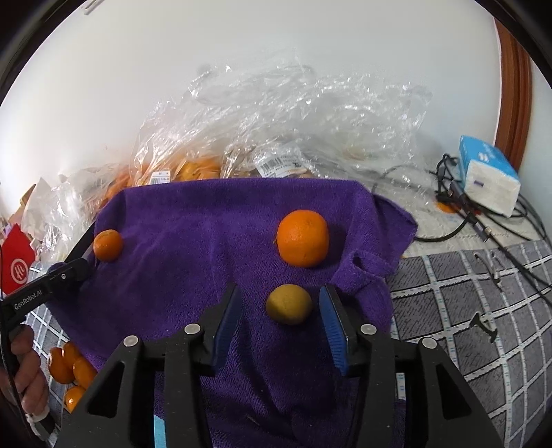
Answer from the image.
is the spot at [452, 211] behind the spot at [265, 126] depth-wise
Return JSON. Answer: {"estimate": false}
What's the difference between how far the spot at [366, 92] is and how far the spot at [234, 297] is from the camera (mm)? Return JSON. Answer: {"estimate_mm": 88}
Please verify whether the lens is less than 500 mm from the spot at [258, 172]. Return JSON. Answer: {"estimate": true}
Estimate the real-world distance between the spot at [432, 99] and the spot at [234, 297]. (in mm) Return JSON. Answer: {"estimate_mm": 395}
